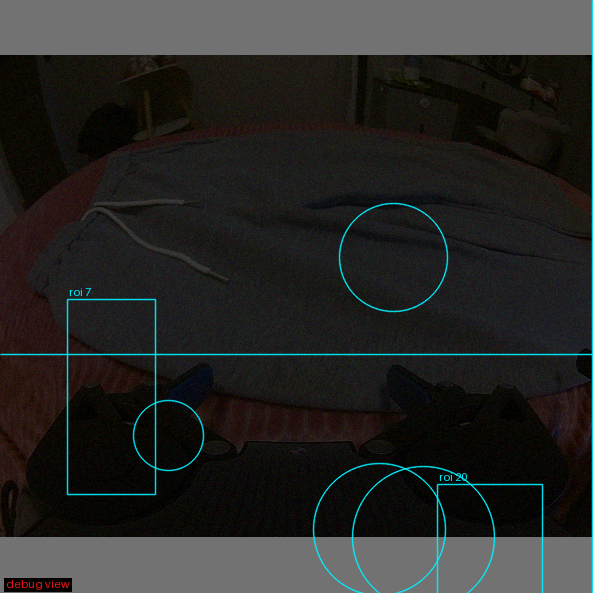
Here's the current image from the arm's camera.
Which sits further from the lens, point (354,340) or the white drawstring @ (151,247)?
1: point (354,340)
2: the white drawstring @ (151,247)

2

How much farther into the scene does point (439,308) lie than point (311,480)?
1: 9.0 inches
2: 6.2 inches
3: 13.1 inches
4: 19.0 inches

2

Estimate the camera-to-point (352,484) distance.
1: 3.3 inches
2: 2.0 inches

2

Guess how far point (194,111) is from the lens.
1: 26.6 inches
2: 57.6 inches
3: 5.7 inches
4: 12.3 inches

2

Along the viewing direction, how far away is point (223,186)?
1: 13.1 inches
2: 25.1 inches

1

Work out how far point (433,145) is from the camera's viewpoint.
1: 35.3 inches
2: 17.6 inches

2

